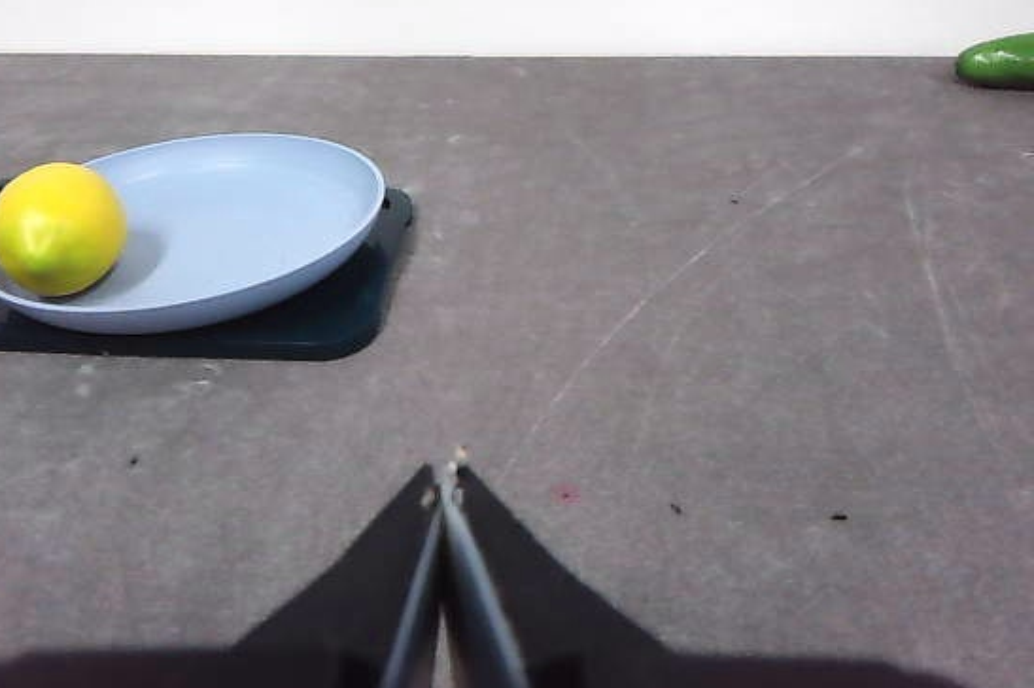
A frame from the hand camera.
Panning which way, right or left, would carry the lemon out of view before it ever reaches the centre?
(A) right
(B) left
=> A
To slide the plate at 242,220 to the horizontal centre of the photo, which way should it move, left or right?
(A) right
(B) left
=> A
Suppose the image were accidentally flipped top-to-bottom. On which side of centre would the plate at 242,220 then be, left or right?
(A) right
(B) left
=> B
